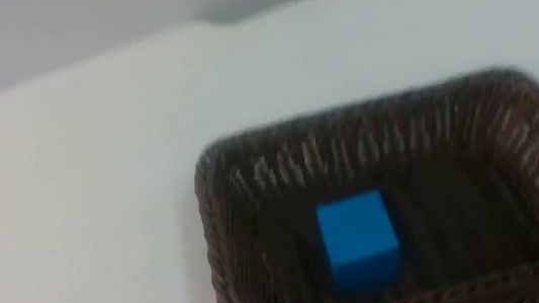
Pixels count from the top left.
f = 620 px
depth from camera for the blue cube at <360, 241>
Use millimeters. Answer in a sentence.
The camera is separated from the blue cube at <360, 241> by 439 mm.
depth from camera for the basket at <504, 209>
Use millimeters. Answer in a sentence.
The camera is separated from the basket at <504, 209> by 513 mm.
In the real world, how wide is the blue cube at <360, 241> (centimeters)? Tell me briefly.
Measured across, the blue cube at <360, 241> comes to 5.0 cm.
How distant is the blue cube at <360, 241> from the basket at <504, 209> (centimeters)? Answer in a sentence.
Measured point to point, the basket at <504, 209> and the blue cube at <360, 241> are 14.5 cm apart.
